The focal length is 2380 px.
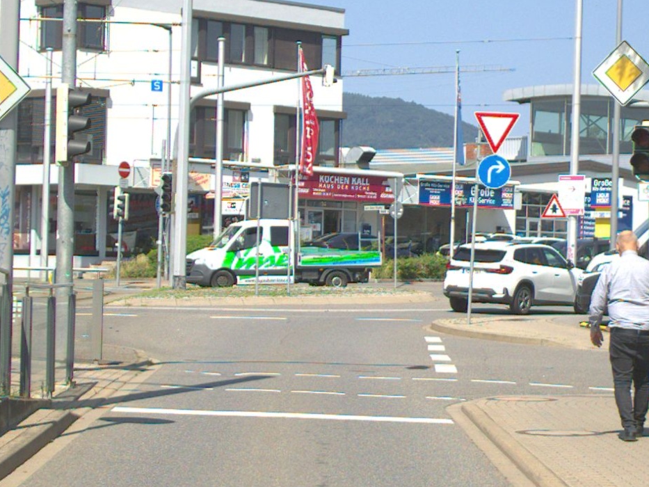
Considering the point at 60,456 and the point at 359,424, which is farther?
the point at 359,424

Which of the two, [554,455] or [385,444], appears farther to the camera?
[385,444]

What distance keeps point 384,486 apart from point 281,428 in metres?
4.71

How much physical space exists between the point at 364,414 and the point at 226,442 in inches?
145

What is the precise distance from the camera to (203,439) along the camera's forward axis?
1872 cm

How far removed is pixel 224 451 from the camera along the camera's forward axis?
17900 millimetres

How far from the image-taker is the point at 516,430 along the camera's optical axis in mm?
19709

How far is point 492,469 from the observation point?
16910mm

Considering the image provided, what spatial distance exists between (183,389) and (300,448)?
642cm

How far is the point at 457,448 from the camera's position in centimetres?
1866

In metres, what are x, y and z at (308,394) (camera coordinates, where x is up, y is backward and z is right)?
(-1.54, -24.44, -0.16)

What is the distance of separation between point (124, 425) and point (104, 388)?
4217mm

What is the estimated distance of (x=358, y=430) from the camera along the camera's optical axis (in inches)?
784

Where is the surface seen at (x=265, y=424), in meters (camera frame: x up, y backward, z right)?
(-1.54, -20.37, -0.50)

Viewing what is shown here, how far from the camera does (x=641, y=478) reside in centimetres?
1556

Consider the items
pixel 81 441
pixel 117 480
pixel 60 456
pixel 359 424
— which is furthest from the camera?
pixel 359 424

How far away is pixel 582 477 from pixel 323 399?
28.0 feet

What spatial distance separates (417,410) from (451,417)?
102 cm

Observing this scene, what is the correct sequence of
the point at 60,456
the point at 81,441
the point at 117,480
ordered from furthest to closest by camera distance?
the point at 81,441, the point at 60,456, the point at 117,480

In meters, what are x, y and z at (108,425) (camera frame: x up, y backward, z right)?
(-1.49, -19.71, -1.79)

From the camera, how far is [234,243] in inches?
2913

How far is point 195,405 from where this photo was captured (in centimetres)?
2255
